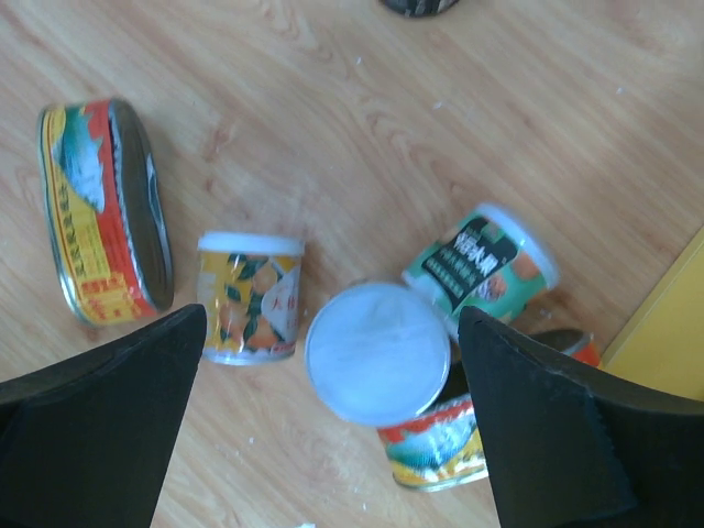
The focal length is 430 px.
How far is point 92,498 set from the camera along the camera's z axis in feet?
0.283

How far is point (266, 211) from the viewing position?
0.310 meters

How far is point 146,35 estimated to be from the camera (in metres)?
0.311

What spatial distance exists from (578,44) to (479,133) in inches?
3.64

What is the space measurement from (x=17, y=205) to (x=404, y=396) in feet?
1.037

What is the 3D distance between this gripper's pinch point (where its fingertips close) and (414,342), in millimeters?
85

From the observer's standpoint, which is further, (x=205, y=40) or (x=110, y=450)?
(x=205, y=40)

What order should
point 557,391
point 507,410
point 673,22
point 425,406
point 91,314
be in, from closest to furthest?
point 557,391, point 507,410, point 425,406, point 91,314, point 673,22

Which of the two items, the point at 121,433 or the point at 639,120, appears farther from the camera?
the point at 639,120

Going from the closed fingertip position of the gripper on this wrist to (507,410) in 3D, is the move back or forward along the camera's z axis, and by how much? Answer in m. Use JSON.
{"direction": "back", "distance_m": 0.044}

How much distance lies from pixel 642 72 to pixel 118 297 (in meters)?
0.377

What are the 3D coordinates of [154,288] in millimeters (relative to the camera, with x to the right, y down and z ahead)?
(-122, 17, 268)

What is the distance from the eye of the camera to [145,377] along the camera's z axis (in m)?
0.108

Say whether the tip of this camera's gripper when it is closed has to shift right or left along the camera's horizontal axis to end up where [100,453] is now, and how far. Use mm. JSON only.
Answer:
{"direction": "left", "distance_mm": 46}

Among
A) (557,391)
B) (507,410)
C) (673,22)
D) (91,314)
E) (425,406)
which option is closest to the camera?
(557,391)

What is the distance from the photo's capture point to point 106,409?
9.1 centimetres

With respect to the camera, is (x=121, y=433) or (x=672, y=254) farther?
(x=672, y=254)

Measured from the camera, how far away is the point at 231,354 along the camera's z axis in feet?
0.810

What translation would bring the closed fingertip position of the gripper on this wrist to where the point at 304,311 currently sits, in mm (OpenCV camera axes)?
(-26, 17, 161)

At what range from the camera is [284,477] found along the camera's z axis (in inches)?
12.33

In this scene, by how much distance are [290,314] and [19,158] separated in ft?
0.804

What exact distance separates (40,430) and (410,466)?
216mm

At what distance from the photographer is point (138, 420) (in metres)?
0.105

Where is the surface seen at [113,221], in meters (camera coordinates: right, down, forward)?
(-0.136, -0.023, 0.246)

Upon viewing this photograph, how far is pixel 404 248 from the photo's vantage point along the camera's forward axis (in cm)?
30.6

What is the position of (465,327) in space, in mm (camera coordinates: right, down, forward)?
(39, 22, 142)

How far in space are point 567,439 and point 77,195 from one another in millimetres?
269
